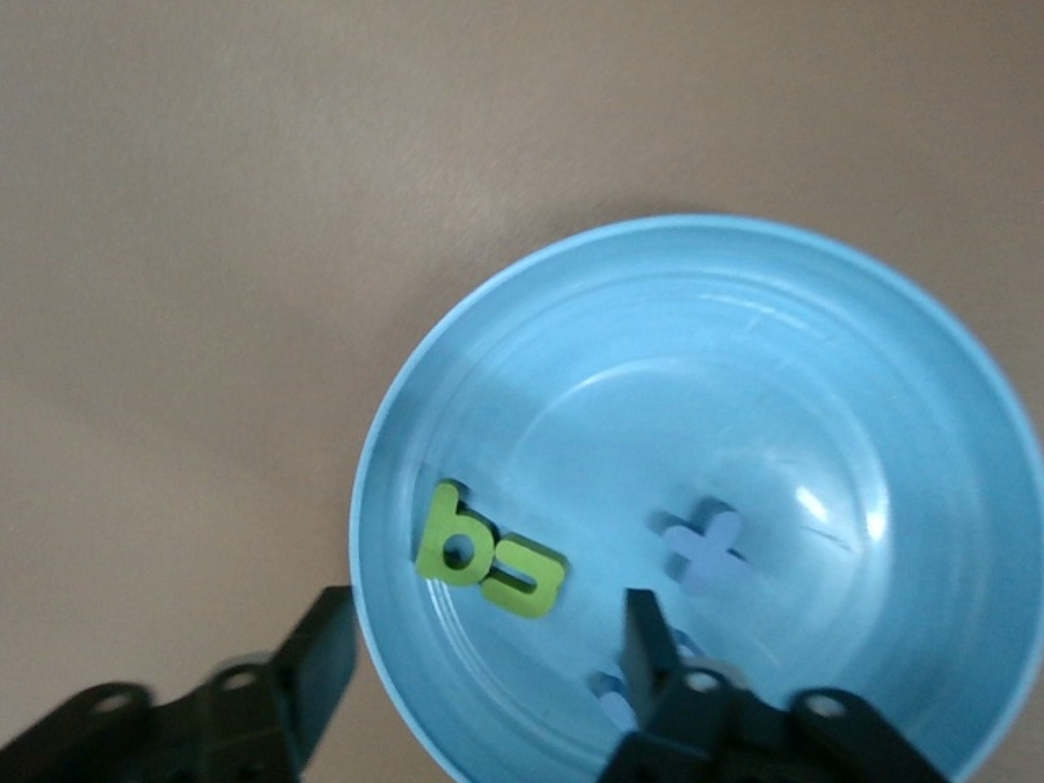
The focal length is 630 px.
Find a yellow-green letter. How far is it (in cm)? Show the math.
Pixel: (486, 553)
Edge pixels: (425, 526), (495, 545)
Span in the image = √((495 − 425)² + (545 − 526)²) = 73 px
Actual span ≈ 2.3 cm
Distance from the camera = focal length × actual span ÷ span in the image = 630 × 2.3 ÷ 73 = 19.8 cm
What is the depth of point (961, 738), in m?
0.18
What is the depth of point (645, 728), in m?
0.09
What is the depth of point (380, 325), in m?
0.21
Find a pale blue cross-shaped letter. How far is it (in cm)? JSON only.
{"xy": [705, 547], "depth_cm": 19.8}
